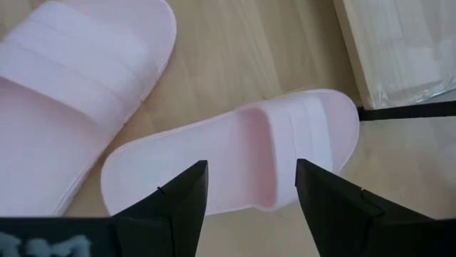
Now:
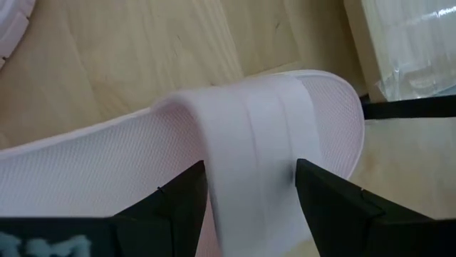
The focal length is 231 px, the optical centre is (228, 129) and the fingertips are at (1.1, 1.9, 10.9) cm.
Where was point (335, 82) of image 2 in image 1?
[340, 97]
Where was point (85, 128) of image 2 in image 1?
[196, 121]
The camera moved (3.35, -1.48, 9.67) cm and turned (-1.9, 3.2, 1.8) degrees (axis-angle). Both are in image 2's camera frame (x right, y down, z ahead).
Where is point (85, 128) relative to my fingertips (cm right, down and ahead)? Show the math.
Same point in image 1: (196, 121)
Lens distortion: small
Without the rotation = (196, 121) rotated by (1.9, -3.2, -1.8) degrees = (182, 114)
Disparity in x = 182 - 85 = 97 px
Pixels from centre = 182 - 228 = -46 px
Depth = (focal length * move right - pixels from centre * move ahead) / disparity = (231 * 3.35 - (-46) * 9.67) / 97 = (773.85 - (-444.82)) / 97 = 1218.67 / 97 = 12.6 cm
Right of the camera = (x - centre x) * depth / focal length = (85 - 228) * 12.6 / 231 = -7.8 cm
Down from the camera = (y - centre y) * depth / focal length = (128 - 129) * 12.6 / 231 = -0.1 cm
Offset = (right, down, depth) - fingertips = (-7.8, -0.1, 12.6) - (1.1, 1.9, 10.9) = (-8.9, -2.0, 1.7) cm
Between the fingers? no
